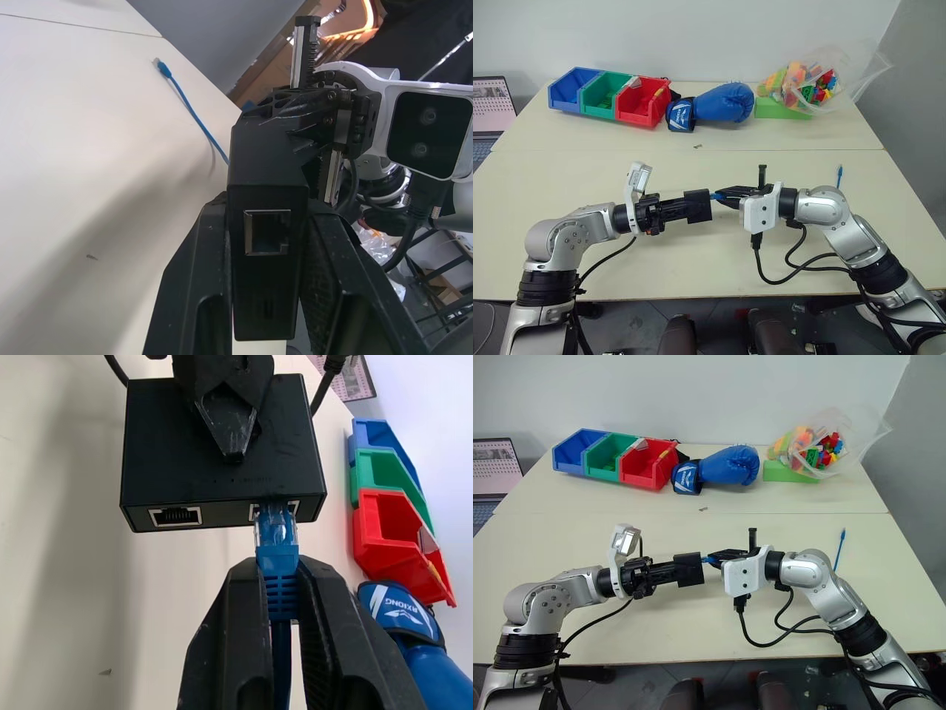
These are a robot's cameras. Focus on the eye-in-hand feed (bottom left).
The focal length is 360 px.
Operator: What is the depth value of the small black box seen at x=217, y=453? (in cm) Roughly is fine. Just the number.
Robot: 11
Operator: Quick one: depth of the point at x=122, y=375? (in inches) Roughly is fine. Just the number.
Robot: 9
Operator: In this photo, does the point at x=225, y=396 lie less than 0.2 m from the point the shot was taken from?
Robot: Yes
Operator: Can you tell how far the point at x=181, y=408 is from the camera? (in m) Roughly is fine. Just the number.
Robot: 0.11
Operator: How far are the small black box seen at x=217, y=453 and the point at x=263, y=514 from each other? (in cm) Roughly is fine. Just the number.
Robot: 2
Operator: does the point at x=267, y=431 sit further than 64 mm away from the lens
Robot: Yes
